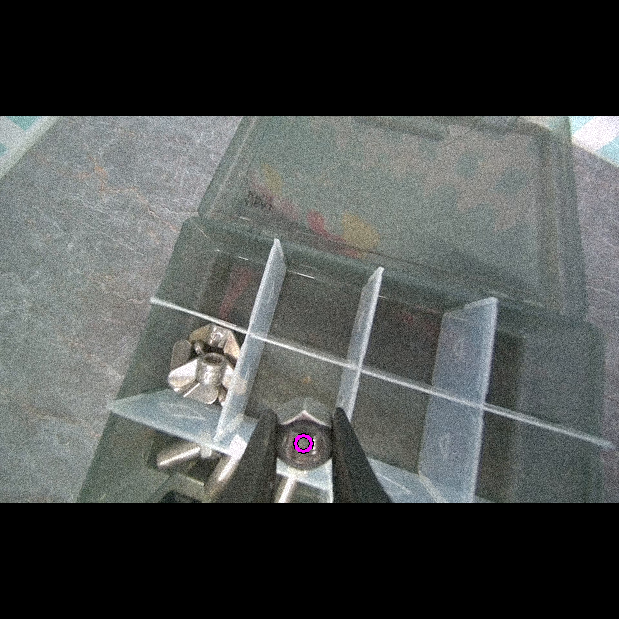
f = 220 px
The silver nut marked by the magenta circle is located 11 mm from the end effector's fingertips.
